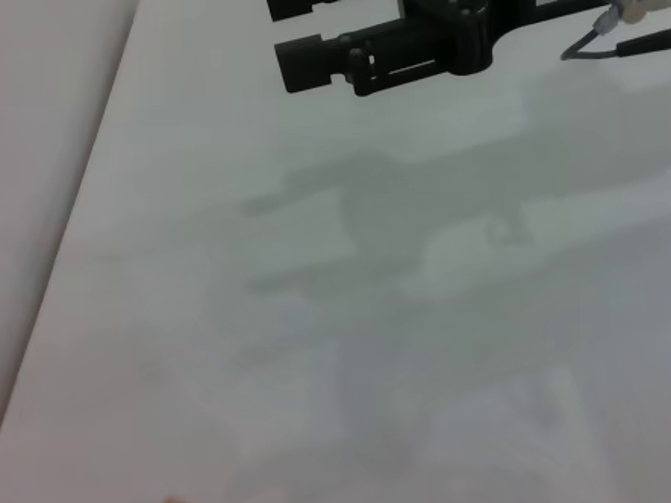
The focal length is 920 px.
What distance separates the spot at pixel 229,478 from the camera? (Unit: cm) About 38.4 centimeters.
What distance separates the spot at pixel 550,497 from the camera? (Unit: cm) About 34.6 centimeters.
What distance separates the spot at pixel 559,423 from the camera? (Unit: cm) About 36.3 centimeters.
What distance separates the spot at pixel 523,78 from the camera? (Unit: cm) About 49.4 centimeters.
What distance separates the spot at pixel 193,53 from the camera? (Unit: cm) About 58.2 centimeters.
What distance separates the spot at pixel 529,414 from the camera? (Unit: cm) About 36.9 centimeters.
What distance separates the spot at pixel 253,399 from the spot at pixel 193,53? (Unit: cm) About 26.4 centimeters.
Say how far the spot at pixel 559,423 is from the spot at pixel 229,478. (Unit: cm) About 13.5 centimeters.
